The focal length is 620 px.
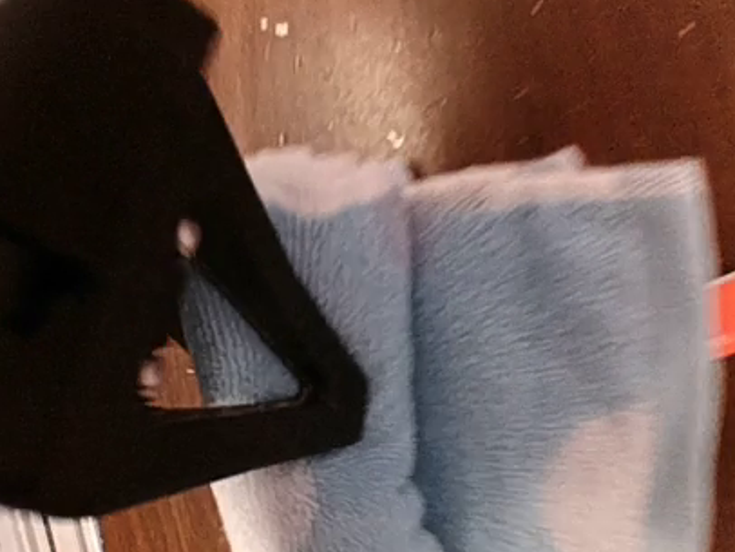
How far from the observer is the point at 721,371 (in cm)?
11.6

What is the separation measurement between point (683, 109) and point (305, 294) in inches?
3.51

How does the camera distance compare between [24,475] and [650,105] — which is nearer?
[24,475]

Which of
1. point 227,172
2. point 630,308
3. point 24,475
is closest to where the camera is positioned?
point 24,475

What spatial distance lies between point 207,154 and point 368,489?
0.074m

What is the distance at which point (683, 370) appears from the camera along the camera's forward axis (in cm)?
10.6

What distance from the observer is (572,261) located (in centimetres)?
11.0

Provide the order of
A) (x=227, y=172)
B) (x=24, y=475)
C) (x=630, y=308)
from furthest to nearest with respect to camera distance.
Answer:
(x=630, y=308)
(x=227, y=172)
(x=24, y=475)

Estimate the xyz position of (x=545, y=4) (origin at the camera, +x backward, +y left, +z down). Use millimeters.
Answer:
(-131, -42, -64)

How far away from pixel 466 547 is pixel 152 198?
0.314ft

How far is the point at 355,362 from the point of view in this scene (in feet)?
0.382

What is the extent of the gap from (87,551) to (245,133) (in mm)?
192

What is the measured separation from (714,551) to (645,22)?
120 mm

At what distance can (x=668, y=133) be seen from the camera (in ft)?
0.394

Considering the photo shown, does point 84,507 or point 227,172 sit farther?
point 227,172

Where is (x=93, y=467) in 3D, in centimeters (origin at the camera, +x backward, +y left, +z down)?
(-6.4, 3.2, 2.2)

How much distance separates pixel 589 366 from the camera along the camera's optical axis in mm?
110

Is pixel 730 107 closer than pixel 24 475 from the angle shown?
No

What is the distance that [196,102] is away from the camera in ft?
0.254

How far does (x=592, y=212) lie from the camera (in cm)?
10.8

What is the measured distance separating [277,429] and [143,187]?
51 millimetres

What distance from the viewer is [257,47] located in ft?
0.564

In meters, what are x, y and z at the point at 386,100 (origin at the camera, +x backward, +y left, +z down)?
(-0.153, -0.005, -0.045)
